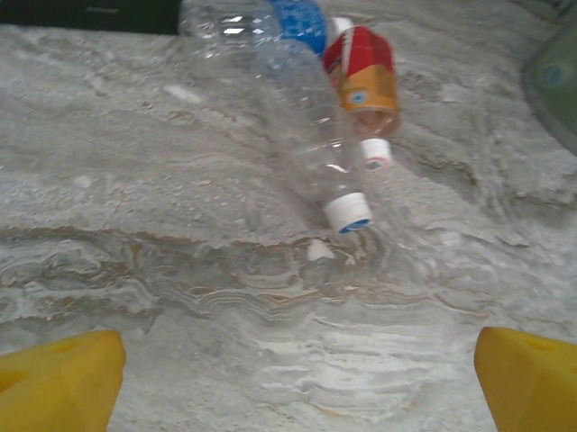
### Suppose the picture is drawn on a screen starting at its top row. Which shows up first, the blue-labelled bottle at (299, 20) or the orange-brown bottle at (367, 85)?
the blue-labelled bottle

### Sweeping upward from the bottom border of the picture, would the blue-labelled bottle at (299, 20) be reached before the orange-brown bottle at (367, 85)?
no

